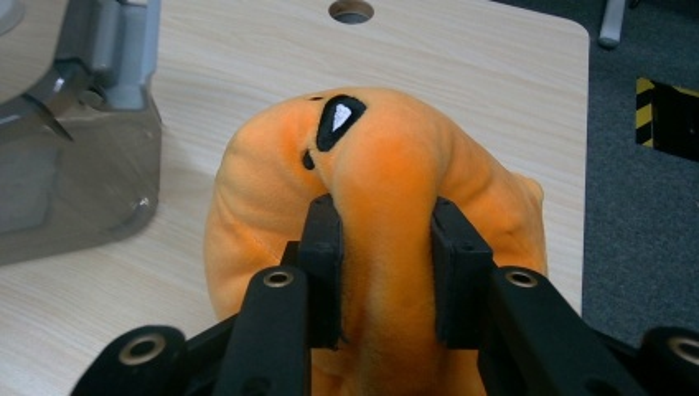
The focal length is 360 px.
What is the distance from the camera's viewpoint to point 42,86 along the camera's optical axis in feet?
0.437

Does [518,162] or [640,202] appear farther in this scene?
[640,202]

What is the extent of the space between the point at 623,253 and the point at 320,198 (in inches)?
45.71

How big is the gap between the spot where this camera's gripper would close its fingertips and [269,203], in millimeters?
35

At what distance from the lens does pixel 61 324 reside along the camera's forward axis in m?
0.216

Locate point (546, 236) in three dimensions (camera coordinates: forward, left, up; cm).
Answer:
(25.6, -14.2, -2.8)

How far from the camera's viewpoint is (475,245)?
0.076m

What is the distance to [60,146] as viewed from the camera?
15.7 cm

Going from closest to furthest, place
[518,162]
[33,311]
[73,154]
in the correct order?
[73,154]
[33,311]
[518,162]

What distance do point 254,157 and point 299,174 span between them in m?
0.017

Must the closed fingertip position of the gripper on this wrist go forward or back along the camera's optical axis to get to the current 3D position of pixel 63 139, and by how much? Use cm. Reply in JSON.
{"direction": "forward", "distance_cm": 4.1}

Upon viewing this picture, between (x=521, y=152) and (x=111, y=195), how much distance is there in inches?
11.69

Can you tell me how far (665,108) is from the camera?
125.4 cm

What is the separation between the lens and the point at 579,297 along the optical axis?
23.3cm

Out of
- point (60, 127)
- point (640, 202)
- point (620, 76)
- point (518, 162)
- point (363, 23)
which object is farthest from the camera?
point (620, 76)

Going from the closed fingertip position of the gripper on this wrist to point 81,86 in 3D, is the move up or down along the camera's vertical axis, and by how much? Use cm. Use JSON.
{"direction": "up", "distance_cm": 5.1}

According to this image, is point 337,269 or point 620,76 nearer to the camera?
point 337,269

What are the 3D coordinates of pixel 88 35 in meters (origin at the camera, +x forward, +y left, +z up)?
(0.155, 0.114, 0.071)

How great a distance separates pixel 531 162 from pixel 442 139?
21.4 cm

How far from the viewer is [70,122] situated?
0.493 ft

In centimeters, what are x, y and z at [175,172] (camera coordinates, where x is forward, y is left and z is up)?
(27.4, 13.3, 1.9)

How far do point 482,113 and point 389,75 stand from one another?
3.61 inches

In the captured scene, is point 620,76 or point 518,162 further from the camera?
point 620,76

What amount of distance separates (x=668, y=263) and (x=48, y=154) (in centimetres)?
129.5

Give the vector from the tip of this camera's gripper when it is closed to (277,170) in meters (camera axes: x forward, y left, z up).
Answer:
(0.001, 0.031, 0.015)

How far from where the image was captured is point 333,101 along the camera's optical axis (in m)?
0.121

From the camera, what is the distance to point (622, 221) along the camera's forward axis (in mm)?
1016
